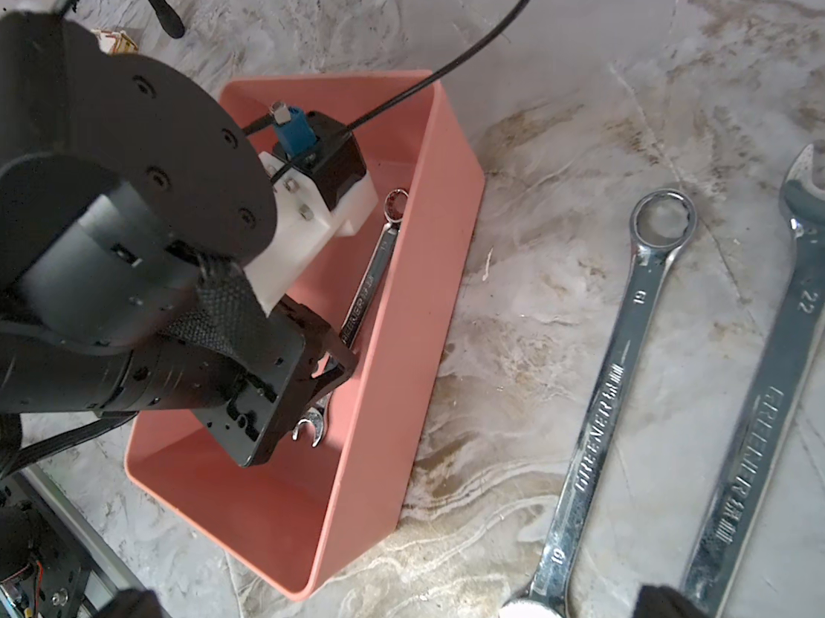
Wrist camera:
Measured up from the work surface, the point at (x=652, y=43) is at 0 inches.
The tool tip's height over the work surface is 7 inches.
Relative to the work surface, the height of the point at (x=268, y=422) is 4 inches.
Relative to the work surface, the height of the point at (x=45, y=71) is 9 inches.
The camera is 10 inches above the work surface.
